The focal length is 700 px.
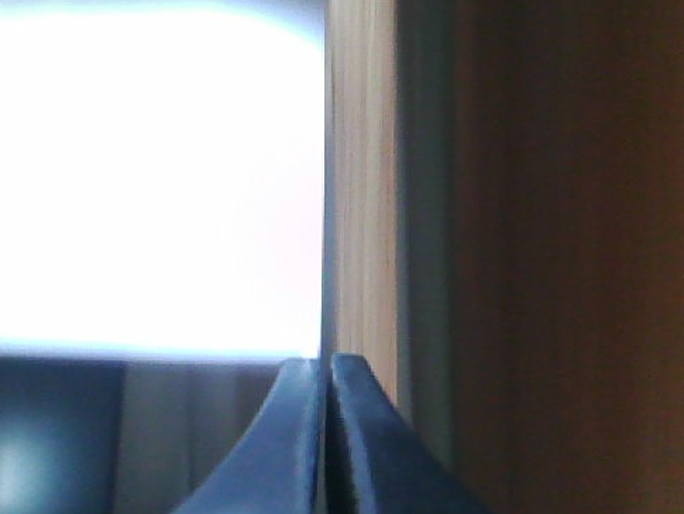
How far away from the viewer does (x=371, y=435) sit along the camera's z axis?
3.49 inches

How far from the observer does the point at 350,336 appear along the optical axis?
0.256 meters

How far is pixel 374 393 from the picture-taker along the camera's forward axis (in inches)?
4.04

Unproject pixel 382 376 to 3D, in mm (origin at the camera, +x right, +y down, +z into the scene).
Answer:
(15, 44, 259)

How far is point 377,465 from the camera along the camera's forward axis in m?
0.081

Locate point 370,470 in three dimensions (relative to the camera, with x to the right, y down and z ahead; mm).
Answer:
(3, 24, 80)

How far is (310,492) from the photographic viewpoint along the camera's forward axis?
0.253 feet

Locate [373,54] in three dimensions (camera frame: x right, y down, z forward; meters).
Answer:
(0.010, -0.066, 0.226)

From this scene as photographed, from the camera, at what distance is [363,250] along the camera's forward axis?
0.249 meters

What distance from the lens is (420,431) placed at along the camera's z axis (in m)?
0.568

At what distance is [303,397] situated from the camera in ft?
0.329

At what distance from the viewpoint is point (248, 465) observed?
0.268 ft
